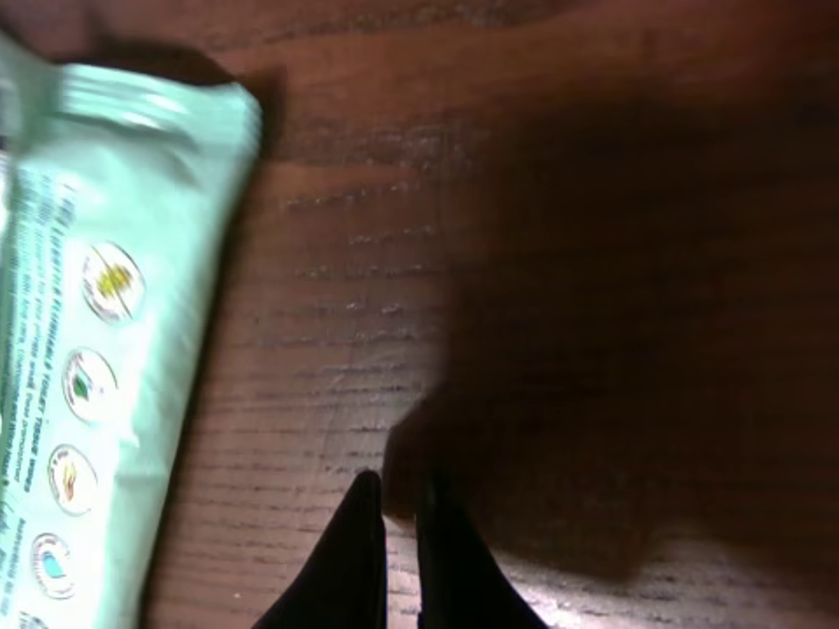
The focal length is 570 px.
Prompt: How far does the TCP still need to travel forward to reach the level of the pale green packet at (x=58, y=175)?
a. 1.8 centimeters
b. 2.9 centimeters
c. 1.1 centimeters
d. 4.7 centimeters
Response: b

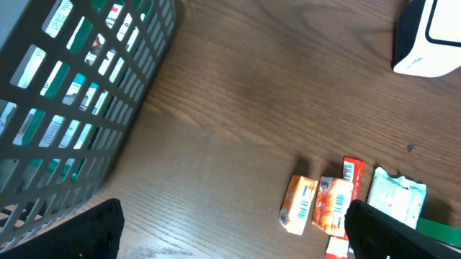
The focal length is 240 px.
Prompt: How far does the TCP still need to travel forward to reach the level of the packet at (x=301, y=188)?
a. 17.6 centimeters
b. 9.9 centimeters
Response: a

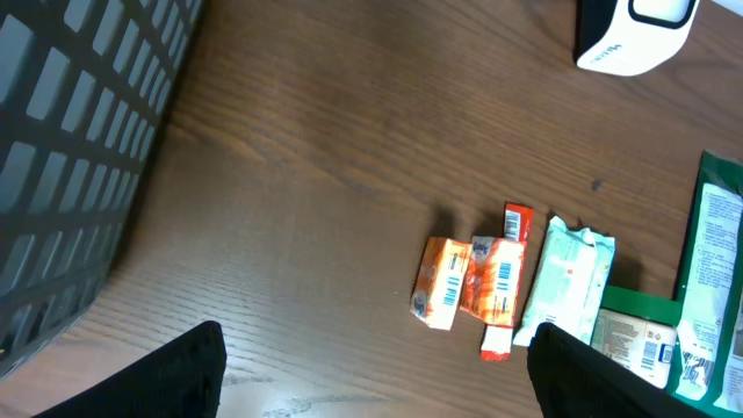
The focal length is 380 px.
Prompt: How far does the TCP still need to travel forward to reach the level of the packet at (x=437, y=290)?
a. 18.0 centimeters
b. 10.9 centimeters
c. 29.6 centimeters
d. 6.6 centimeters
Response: a

